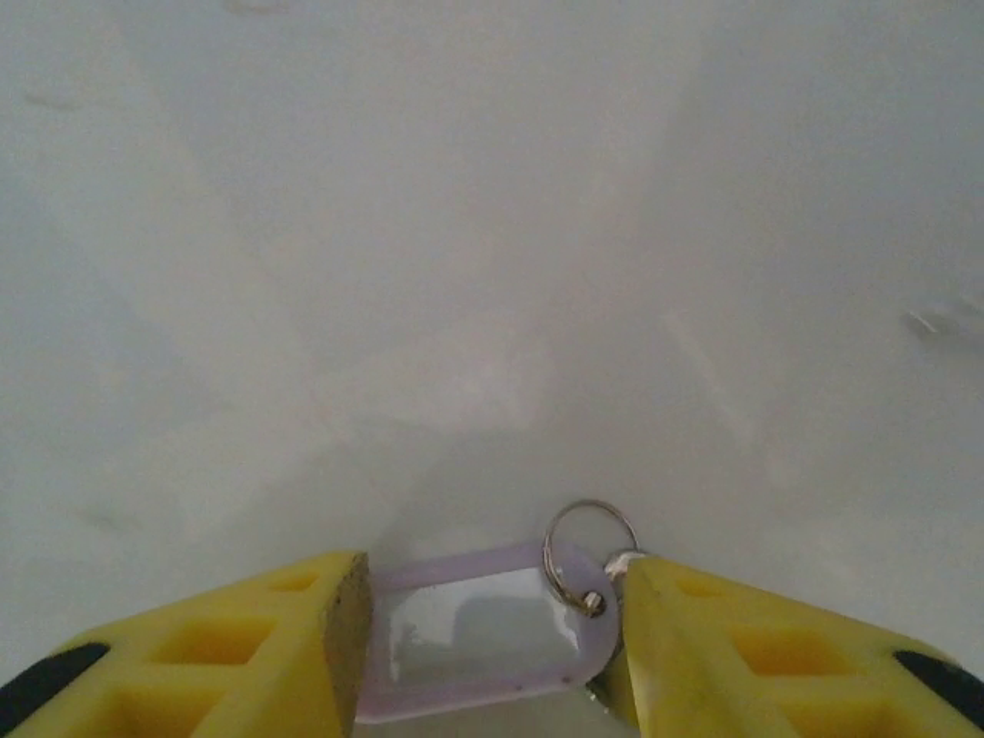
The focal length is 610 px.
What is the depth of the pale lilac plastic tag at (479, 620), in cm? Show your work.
Physical span ≈ 2.3 cm
Endpoints: (468, 554), (494, 702)
Span in pixels = √((494 - 468)² + (702 - 554)²) = 150 px
Depth = focal length × physical span / span in pixels = 610 × 2.3 / 150 = 9.4 cm
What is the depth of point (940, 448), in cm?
11.2
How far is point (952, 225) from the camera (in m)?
0.134
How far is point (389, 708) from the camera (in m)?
0.092
